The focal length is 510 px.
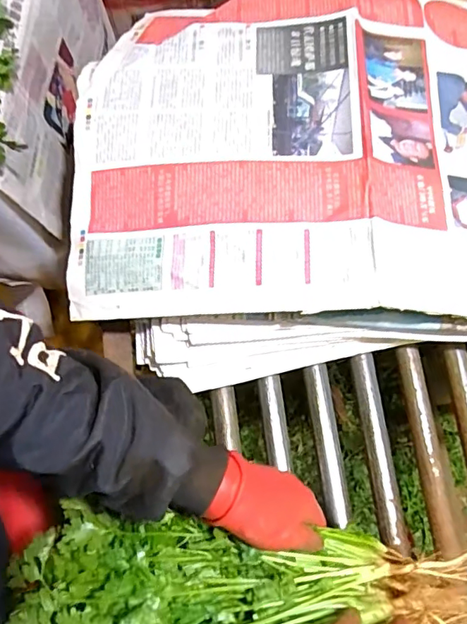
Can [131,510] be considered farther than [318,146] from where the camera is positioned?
No

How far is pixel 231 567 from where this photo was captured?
1.307 ft

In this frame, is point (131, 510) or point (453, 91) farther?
point (453, 91)

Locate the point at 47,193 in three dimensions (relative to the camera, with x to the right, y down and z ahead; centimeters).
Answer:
(-21.5, -13.5, 62.8)

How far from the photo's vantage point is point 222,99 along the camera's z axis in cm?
51.4

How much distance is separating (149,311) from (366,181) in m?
0.23

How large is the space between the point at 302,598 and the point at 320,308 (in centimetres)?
23.0

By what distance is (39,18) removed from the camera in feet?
2.04

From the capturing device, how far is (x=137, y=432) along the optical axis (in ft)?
1.08

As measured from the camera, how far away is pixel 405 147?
490 mm

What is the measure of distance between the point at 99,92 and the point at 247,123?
15.4 centimetres

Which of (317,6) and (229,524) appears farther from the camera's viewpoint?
(317,6)

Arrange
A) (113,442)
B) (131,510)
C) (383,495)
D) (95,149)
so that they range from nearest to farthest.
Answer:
(113,442) < (131,510) < (383,495) < (95,149)

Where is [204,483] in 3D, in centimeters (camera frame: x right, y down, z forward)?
(-1.9, 12.1, 35.1)

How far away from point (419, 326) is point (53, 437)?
1.046 ft

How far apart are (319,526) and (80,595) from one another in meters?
0.20

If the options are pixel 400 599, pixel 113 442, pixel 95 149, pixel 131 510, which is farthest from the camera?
pixel 95 149

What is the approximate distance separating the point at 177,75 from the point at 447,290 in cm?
33.4

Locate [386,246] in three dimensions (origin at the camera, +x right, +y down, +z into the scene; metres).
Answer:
(0.132, -0.055, 0.434)

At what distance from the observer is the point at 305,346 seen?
0.49m

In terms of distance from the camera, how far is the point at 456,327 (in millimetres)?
453

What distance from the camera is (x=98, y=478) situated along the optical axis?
33.1 centimetres

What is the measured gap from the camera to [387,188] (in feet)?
1.51
